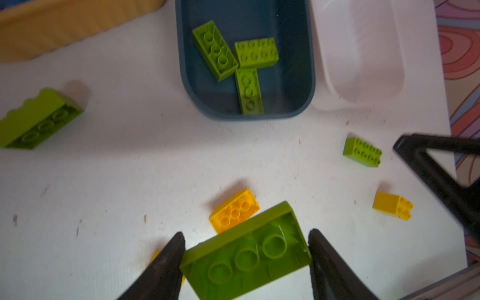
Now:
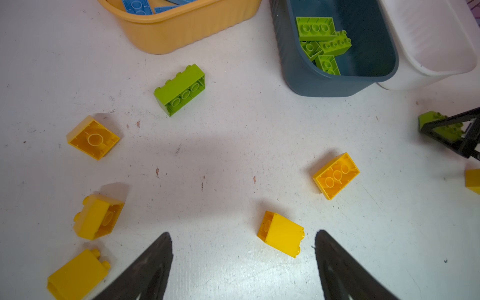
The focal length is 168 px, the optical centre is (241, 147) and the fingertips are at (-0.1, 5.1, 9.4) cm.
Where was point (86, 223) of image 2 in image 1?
out of view
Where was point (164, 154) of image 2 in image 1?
[24, 198]
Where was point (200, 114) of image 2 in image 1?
[77, 145]
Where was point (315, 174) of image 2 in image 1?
[215, 210]
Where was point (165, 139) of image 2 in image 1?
[25, 179]
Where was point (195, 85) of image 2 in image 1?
[59, 112]
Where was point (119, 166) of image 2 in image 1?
out of view
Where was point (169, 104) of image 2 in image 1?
[18, 140]
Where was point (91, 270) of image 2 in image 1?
out of view
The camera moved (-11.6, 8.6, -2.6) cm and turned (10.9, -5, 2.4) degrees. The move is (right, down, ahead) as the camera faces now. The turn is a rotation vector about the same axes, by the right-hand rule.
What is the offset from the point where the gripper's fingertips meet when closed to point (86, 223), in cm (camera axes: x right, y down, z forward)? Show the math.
In image 1: out of view, so can't triangulate
Depth ~ 15.4 cm
Right of the camera ~ -14.2 cm
Down from the camera ~ 6.6 cm
From the fingertips = (right, down, depth) - fingertips = (-14.2, 6.6, 15.4) - (-0.1, 5.1, 9.4) = (-14.1, 1.5, 6.0) cm
Between the fingers? no
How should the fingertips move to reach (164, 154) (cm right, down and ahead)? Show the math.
In image 1: (24, 198)
Lens distortion: small
With the camera's turn undone = (24, 198) rotated by (-10.9, 5, -2.4) degrees = (47, 237)
Parallax in x = 47 - 164 = -117 px
Pixels from centre = 47 - 241 = -194 px
Depth = (focal length * move right - pixels from centre * move ahead) / parallax = (168 * (-11.6) - (-194) * (-2.6)) / (-117) = (-1948.8 - 504.4) / (-117) = -2453.2 / (-117) = 21.0 cm
Right of the camera = (x - centre x) * depth / focal length = (164 - 241) * 21.0 / 168 = -9.6 cm
Down from the camera = (y - centre y) * depth / focal length = (154 - 147) * 21.0 / 168 = 0.9 cm
From the fingertips = (right, down, depth) - fingertips = (-9.6, 0.9, 21.0) - (-0.1, 5.1, 9.4) = (-9.5, -4.2, 11.6) cm
Between the fingers? no
